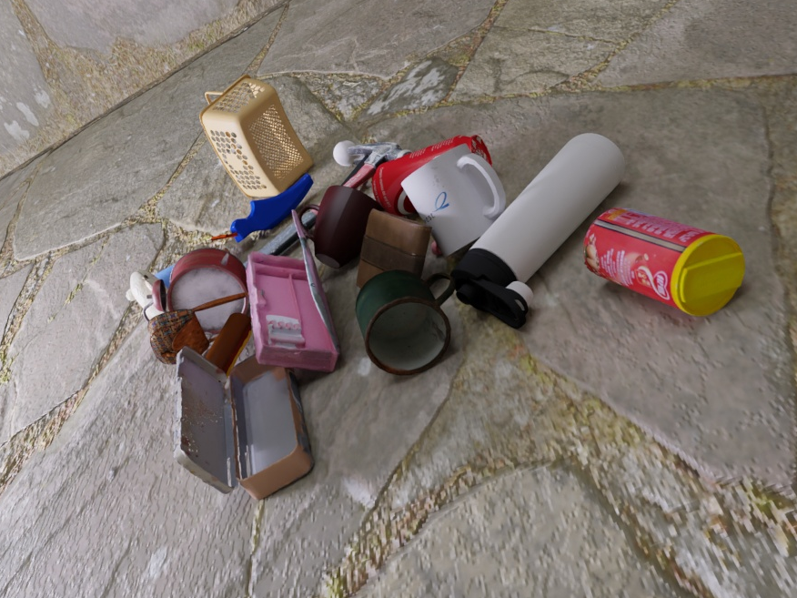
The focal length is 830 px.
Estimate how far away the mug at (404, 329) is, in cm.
84.3
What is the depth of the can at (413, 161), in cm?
106.9
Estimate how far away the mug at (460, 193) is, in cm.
91.0
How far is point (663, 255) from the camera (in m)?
0.682
